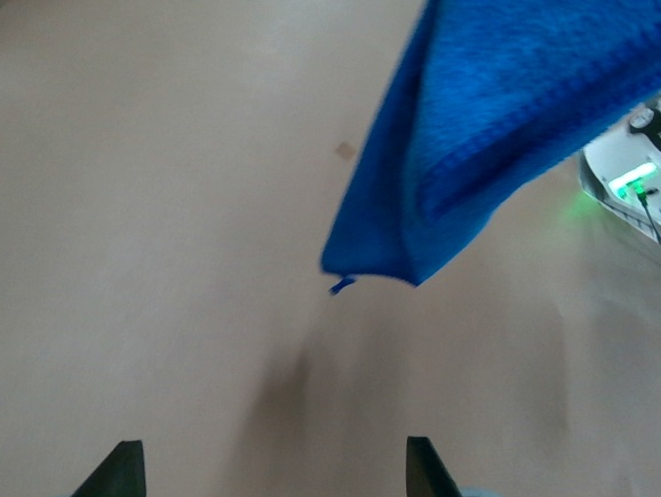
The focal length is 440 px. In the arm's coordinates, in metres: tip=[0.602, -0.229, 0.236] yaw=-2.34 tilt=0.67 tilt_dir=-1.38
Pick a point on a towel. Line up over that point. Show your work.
Towel: pixel (506, 85)
Spot straight below the gripper: (176, 473)
Offset right in the image ≈ 0.061 m
Offset up in the image ≈ 0.123 m
Image right, in the arm's axes = (cos(yaw), sin(yaw)) = (cos(-2.34), sin(-2.34)) = (-0.696, -0.718)
Image up, in the arm's axes = (-sin(yaw), cos(yaw)) = (0.718, -0.696)
Move = offset right × image right + offset up × image up = 0.061 × (-0.696, -0.718) + 0.123 × (0.718, -0.696) = (0.046, -0.129) m
Goal = tip + move = (0.602, -0.229) + (0.046, -0.129) = (0.648, -0.358) m
Distance to move = √(0.046² + (-0.129)²) = 0.137 m
Lined up already (within 0.02 m)? 0.137 ≥ 0.02, so no
